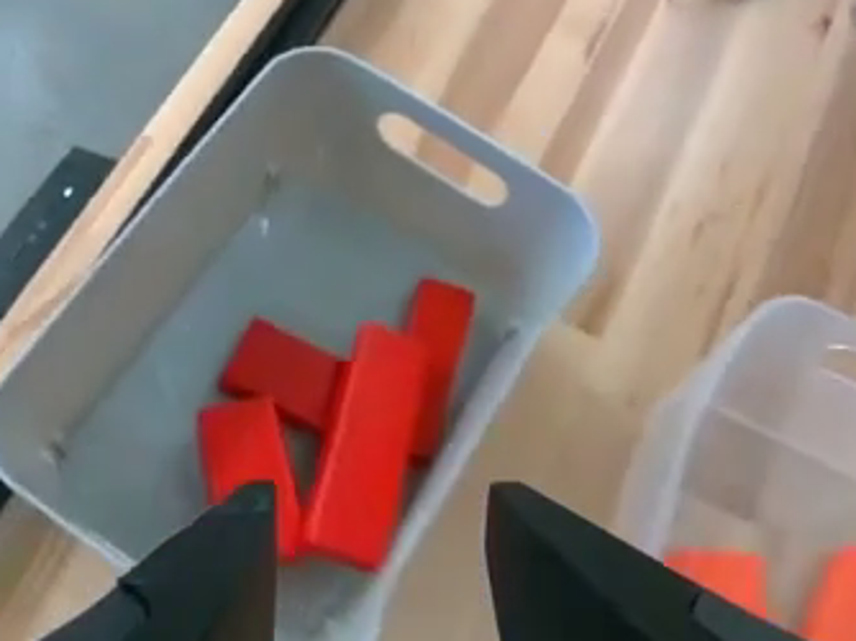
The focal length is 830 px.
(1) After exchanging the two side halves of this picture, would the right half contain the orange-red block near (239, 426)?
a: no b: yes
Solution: b
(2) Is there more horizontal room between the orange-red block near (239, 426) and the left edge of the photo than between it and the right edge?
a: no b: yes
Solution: a
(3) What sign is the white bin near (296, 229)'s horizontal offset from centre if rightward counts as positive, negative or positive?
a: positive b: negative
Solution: b
